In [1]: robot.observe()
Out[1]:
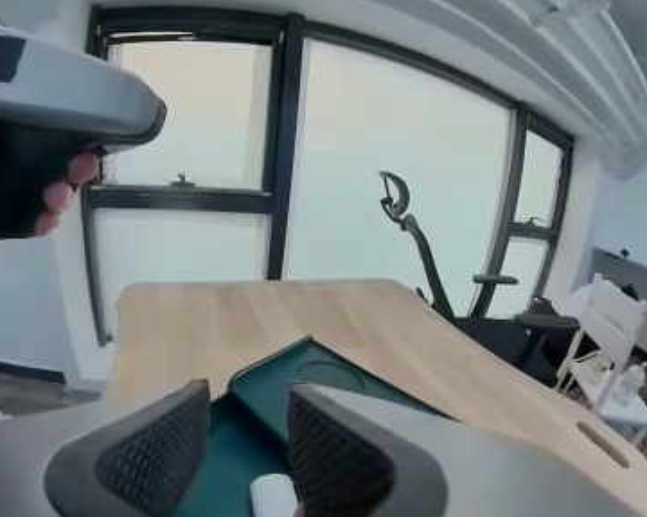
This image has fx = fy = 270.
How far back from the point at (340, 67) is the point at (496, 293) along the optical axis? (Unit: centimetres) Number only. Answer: 105.8
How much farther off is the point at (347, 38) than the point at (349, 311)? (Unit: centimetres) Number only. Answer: 46.8
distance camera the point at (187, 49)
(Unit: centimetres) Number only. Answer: 89.1
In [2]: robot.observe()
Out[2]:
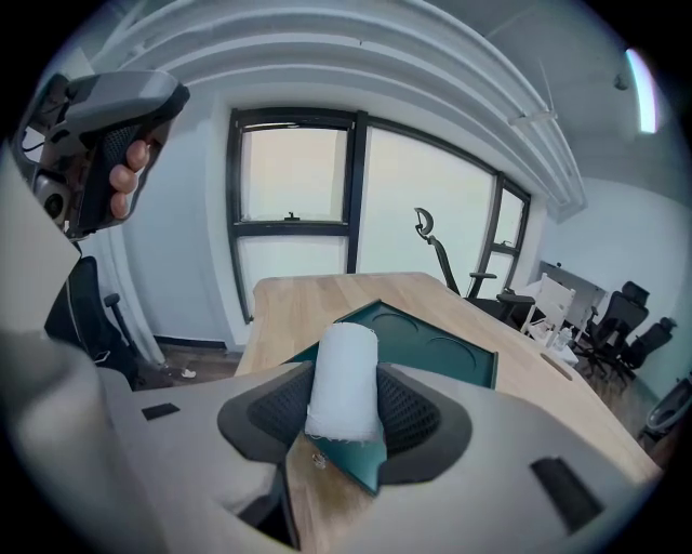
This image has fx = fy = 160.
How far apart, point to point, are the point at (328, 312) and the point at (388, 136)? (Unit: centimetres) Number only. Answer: 140.5
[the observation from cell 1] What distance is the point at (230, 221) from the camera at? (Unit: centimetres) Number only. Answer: 122.1
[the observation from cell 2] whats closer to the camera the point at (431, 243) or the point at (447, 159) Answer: point at (431, 243)
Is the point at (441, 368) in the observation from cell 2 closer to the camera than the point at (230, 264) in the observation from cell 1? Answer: Yes.
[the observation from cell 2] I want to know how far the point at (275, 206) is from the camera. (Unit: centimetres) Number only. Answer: 106.9
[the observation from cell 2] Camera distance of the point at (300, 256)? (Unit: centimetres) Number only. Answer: 124.2
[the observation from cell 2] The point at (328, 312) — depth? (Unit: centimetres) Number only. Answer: 44.4
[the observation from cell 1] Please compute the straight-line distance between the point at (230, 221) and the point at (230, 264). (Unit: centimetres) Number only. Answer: 22.5
